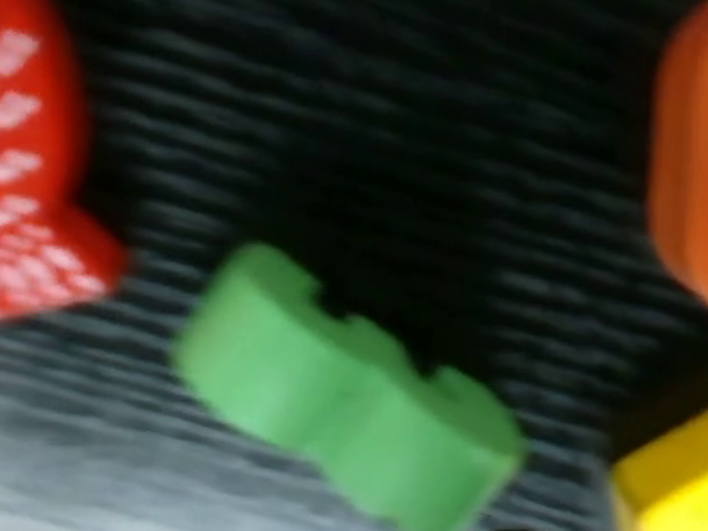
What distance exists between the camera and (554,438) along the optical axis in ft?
0.518

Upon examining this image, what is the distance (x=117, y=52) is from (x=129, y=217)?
21mm

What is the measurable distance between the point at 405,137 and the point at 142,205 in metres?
0.036

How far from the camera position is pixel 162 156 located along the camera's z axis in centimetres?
14.1

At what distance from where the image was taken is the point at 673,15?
5.53 inches

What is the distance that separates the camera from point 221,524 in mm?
160

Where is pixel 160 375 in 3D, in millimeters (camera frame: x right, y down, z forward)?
(-27, 16, 152)

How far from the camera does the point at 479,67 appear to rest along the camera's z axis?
141mm

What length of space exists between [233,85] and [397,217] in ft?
0.091

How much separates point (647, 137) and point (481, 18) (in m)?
0.028

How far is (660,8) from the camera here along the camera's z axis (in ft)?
0.461

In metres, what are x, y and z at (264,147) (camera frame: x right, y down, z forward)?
(-0.012, -0.015, 0.142)

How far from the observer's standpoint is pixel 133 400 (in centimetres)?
15.2

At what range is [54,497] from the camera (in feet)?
0.512

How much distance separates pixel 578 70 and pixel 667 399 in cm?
5.0

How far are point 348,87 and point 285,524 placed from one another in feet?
0.216

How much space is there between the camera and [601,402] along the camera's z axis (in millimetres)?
157

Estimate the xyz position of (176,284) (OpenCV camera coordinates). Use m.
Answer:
(-0.024, 0.003, 0.147)
